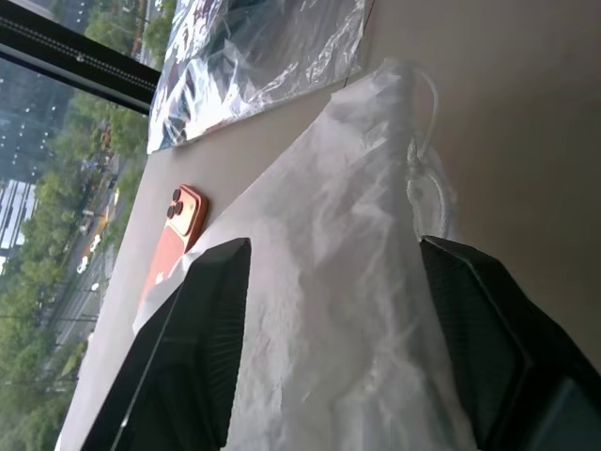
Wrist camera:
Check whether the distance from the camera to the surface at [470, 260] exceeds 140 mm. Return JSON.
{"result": false}

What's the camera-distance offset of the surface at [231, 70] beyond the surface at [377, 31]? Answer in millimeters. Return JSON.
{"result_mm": 108}

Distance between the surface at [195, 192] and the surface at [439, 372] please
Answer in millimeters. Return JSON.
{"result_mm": 303}

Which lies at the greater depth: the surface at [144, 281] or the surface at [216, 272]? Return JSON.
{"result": "surface at [144, 281]"}

